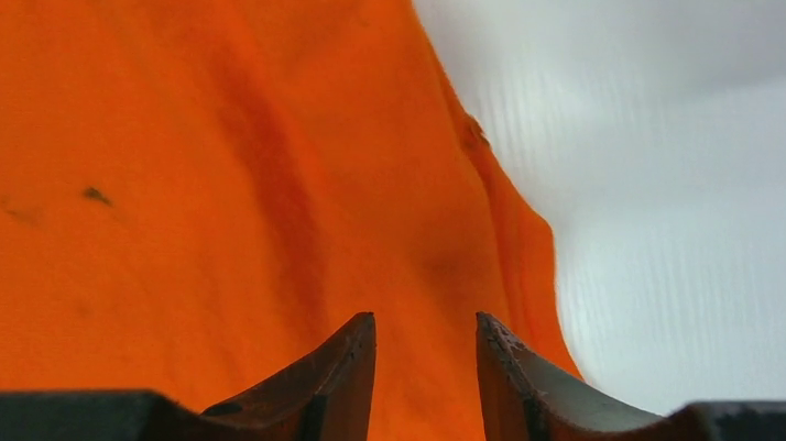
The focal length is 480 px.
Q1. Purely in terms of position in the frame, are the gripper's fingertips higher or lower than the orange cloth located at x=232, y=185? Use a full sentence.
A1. In the frame, the gripper's fingertips appear lower than the orange cloth located at x=232, y=185.

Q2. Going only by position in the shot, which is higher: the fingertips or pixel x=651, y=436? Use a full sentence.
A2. In the shot, the fingertips appear higher than pixel x=651, y=436.

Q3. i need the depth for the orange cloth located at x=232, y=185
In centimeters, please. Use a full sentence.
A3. From where the picture was taken, the orange cloth is about 19.6cm away.

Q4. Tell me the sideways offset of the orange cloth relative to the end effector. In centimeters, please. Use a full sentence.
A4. Seen from the wrist camera, the orange cloth is offset from the fingertips by 8.0cm left.

